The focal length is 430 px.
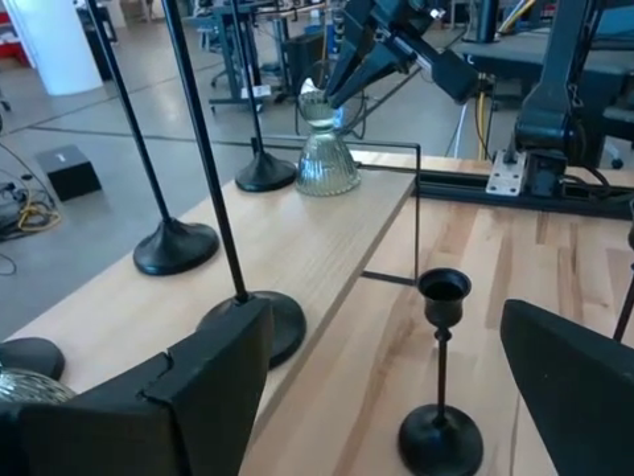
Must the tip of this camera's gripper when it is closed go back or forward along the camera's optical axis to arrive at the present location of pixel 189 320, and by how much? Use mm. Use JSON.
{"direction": "forward", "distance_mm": 181}

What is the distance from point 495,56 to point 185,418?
113.2 centimetres

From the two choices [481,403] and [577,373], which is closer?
[577,373]

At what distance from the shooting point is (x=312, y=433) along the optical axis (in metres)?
0.363

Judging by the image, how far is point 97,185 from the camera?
10.255 feet

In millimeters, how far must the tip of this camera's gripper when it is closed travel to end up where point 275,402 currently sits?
147

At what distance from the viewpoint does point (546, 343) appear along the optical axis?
0.083 meters

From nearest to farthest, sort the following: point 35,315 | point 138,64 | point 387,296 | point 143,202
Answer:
point 387,296, point 35,315, point 143,202, point 138,64

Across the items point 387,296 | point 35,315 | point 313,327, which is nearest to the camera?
point 313,327

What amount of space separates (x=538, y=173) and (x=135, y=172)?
10.478 ft

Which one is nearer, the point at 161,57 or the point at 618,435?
the point at 618,435

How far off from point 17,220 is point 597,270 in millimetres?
3145

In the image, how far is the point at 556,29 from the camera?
514 mm

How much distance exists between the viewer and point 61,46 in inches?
199.57

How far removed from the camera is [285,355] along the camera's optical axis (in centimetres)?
24.4

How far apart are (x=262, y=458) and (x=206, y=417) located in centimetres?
31.8

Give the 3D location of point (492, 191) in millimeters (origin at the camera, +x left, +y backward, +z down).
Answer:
(-276, -654, -74)

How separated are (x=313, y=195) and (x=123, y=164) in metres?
3.424

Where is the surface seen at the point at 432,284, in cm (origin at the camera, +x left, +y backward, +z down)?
(-7.1, -25.8, 2.9)

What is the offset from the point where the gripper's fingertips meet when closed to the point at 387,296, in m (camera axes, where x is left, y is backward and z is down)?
(-0.066, -0.393, 0.050)

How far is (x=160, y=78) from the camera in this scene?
5370 millimetres

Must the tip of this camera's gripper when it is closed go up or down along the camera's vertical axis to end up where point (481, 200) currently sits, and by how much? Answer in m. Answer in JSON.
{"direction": "up", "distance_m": 0.079}

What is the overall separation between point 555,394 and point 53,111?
18.881 feet

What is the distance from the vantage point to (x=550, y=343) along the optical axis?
8.1 cm

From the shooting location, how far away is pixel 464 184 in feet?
2.317

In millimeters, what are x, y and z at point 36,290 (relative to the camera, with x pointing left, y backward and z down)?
(1343, -2146, 251)

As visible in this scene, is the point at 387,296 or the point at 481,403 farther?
the point at 387,296
